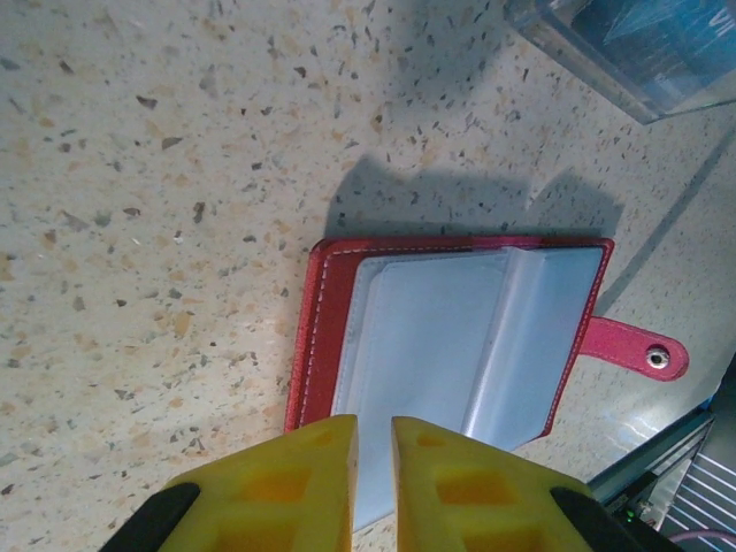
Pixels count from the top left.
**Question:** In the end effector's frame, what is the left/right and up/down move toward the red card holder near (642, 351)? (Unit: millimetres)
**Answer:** Move 129 mm right and 57 mm down.

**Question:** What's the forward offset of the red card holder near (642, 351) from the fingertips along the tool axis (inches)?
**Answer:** Close to 4.3 in.

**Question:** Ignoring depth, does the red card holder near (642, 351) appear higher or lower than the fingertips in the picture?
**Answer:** In the picture, the red card holder near (642, 351) appears higher than the fingertips.

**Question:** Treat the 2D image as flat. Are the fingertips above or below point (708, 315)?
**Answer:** The fingertips appear below point (708, 315) in the 2D image.

